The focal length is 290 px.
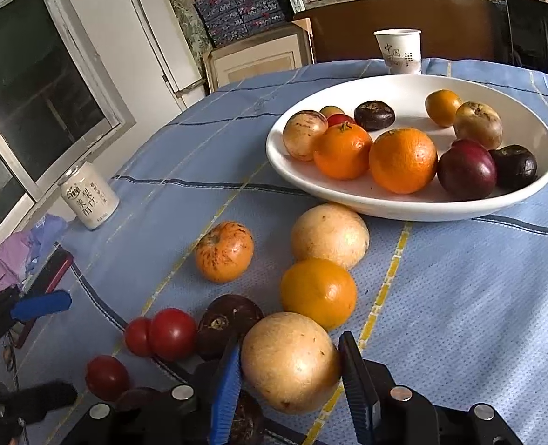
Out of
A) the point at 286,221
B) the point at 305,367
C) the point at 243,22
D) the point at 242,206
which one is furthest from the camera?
the point at 243,22

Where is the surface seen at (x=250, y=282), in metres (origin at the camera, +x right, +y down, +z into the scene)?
(-0.016, 0.039, 0.187)

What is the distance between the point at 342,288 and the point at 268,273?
0.068 m

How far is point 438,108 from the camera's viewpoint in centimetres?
22.3

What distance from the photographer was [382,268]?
16.0 centimetres

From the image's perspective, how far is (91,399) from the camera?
15.4 centimetres

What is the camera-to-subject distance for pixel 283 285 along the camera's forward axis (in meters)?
0.140

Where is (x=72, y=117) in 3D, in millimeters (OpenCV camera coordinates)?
(-999, -562, 1103)

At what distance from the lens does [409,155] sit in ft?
0.521

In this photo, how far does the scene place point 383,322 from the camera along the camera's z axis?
0.135 metres

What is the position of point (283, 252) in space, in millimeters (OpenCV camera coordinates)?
(7, 20, 196)

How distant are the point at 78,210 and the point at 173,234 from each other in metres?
0.197

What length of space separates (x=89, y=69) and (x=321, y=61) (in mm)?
1147

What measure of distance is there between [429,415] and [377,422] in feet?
0.050

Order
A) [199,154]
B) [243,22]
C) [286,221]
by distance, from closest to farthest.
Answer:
[286,221] < [199,154] < [243,22]

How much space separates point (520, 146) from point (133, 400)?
0.294 meters

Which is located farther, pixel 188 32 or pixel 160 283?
pixel 188 32

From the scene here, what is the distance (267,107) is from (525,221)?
1.328ft

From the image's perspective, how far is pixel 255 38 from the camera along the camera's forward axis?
4.108 ft

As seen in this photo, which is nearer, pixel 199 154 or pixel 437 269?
pixel 437 269

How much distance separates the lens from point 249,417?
0.346 feet

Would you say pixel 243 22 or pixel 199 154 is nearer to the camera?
pixel 199 154

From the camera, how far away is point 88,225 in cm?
35.8
